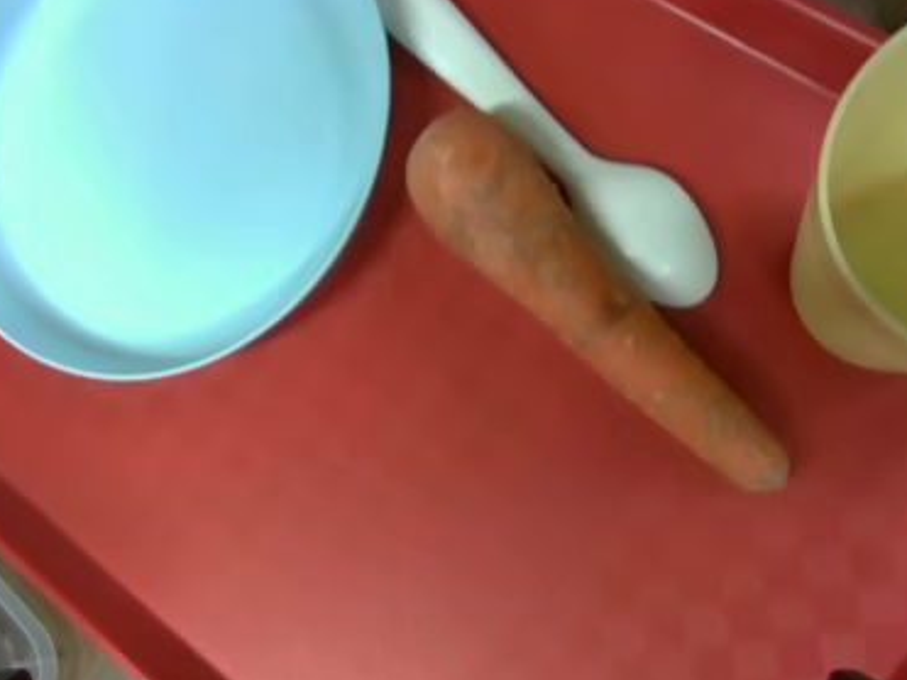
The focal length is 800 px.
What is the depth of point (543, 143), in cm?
25.5
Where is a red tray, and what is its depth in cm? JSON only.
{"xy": [492, 634], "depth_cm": 25.8}
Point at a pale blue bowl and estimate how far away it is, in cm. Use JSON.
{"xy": [155, 130], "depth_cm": 29.5}
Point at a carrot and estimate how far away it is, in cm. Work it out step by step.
Location: (480, 187)
Opposite edges: (429, 130), (723, 474)
Span in the image = sqrt((723 - 429)^2 + (474 - 130)^2) = 453 px
Real span ≈ 13.2 cm
Distance = focal length * real span / span in the image = 800 * 13.2 / 453 = 23.3 cm
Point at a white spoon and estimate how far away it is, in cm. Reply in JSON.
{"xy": [639, 209], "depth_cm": 24.1}
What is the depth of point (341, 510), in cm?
27.3
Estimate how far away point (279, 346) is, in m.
0.281
